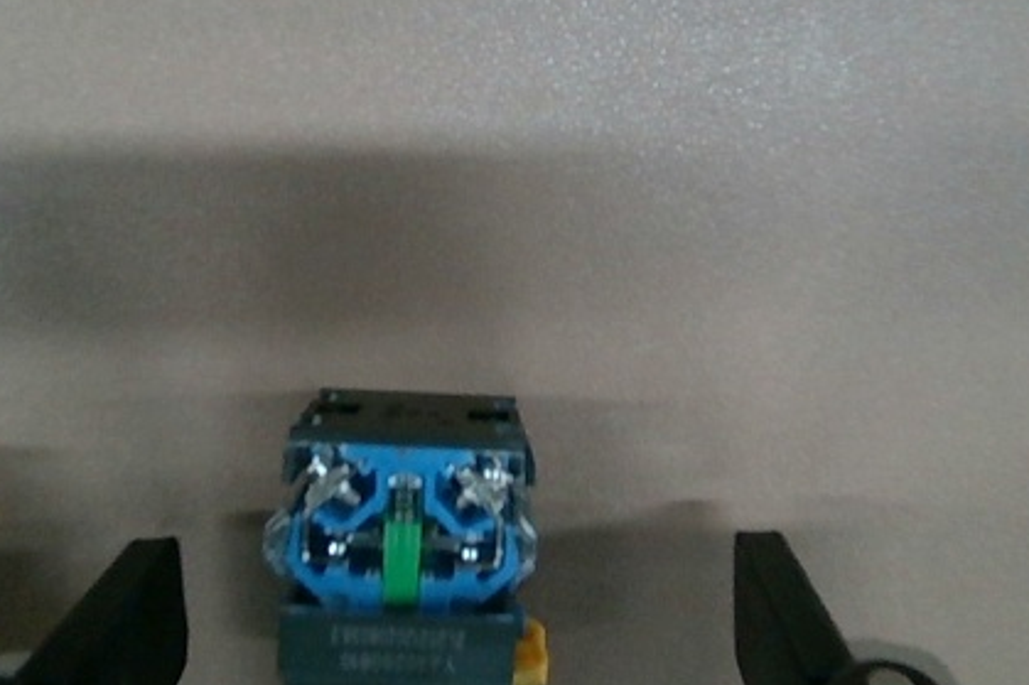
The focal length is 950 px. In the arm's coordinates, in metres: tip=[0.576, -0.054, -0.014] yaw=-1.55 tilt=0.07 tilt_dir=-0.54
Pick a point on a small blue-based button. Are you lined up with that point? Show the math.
Small blue-based button: at (399, 558)
Where the gripper would land: (459, 553)
Gap right in the picture: about -0.008 m
Gap up in the picture: about 0.011 m
Picture right, in the arm's axes = (cos(yaw), sin(yaw)) = (cos(-1.55), sin(-1.55)) = (0.021, -1.000)
Picture up, in the arm's axes = (-sin(yaw), cos(yaw)) = (1.000, 0.021)
Move = gap right * picture right + gap up * picture up = -0.008 * (0.021, -1.000) + 0.011 * (1.000, 0.021) = (0.011, 0.008) m
Target = tip + move = (0.576, -0.054) + (0.011, 0.008) = (0.587, -0.046) m
Length of the move = sqrt(0.011^2 + 0.008^2) = 0.014 m
Lined up (within 0.02 m)? 0.014 < 0.02, so yes
